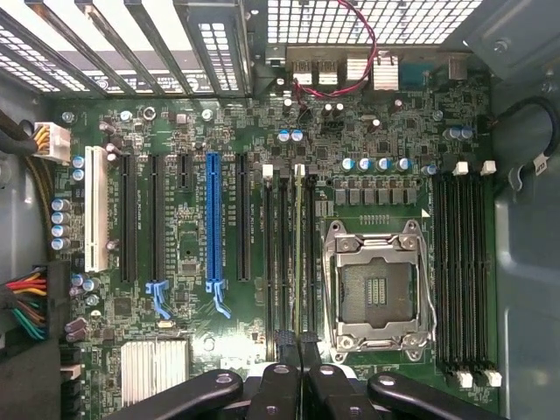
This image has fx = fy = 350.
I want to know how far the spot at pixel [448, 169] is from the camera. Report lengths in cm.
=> 23.8 cm.
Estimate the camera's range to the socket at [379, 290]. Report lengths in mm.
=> 249 mm.
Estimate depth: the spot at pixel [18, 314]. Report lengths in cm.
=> 20.3 cm.
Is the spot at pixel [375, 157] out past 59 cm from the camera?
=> No.
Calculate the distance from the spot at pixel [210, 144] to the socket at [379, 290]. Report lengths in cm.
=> 16.2 cm.
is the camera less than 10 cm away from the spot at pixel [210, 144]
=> No.
